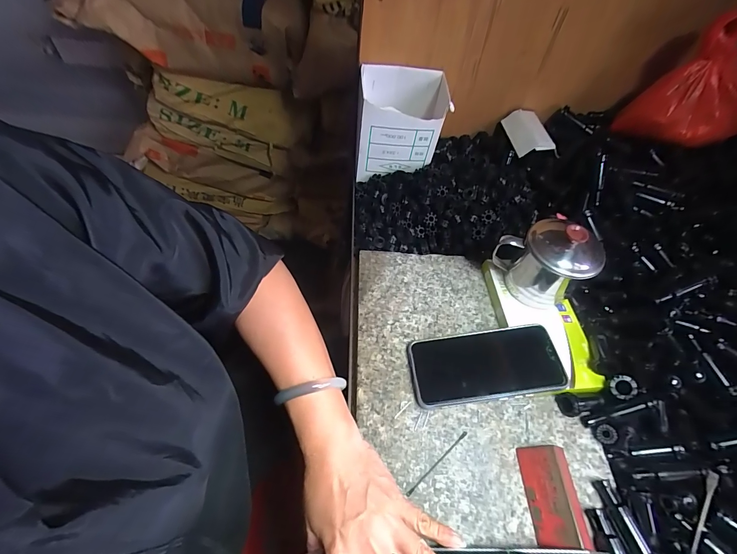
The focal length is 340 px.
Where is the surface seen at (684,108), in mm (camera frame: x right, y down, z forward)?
(408, -216, 435)

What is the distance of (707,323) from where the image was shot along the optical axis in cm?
37.1

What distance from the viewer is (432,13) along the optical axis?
0.416m

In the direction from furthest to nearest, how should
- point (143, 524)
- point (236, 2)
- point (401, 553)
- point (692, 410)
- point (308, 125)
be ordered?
1. point (308, 125)
2. point (236, 2)
3. point (692, 410)
4. point (401, 553)
5. point (143, 524)

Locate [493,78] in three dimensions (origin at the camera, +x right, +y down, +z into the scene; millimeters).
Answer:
(185, -295, 500)

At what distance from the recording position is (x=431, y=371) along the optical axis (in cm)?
37.0

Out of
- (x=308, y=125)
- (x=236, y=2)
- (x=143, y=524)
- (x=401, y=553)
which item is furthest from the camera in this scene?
(x=308, y=125)

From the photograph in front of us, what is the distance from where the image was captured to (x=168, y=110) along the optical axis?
1.033 metres

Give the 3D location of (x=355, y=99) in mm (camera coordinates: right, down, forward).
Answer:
(-34, -446, 850)

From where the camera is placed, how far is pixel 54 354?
0.179 m

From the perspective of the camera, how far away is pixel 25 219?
0.171 meters

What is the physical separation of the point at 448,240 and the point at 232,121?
33.38 inches

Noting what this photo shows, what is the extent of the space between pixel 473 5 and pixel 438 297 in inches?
14.32

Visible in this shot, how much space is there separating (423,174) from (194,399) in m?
0.413

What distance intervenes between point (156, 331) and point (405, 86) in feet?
1.520

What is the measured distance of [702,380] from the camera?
346mm

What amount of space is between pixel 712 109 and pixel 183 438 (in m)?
0.670

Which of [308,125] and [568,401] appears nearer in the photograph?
[568,401]

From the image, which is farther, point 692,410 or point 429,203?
point 429,203

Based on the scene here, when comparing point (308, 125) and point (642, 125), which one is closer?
point (642, 125)

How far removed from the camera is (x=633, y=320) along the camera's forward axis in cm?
39.5

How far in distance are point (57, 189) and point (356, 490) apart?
0.973 ft

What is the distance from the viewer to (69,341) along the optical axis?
0.185m
